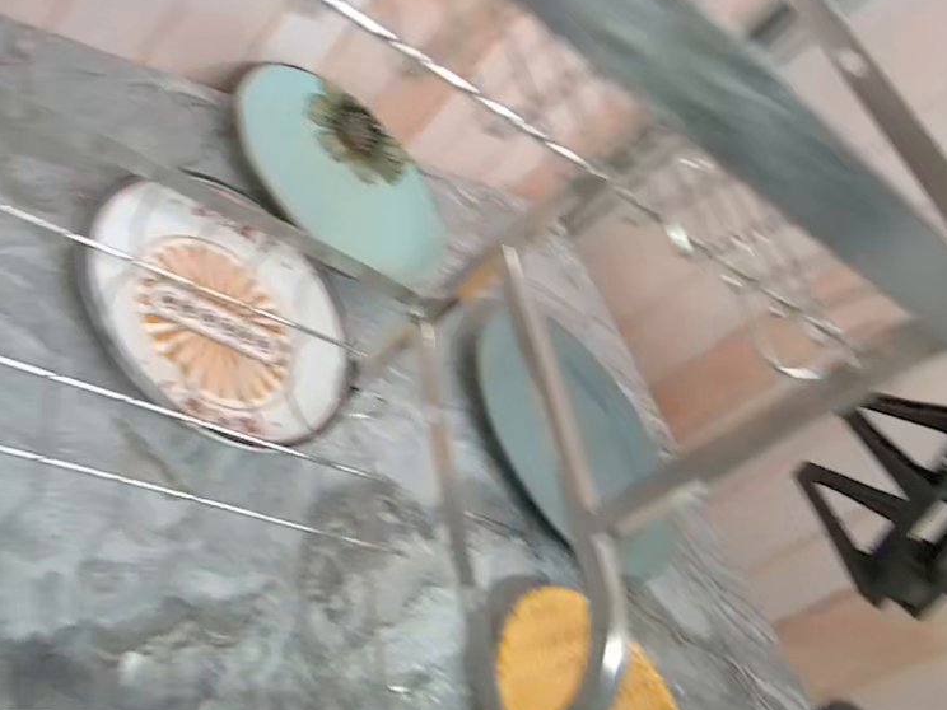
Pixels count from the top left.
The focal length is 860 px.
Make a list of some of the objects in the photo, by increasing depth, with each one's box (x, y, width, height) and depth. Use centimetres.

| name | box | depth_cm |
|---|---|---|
| white plate with orange pattern | [83, 179, 267, 265] | 49.9 |
| light green plate | [233, 64, 214, 222] | 68.8 |
| light green plate | [475, 309, 203, 272] | 73.3 |

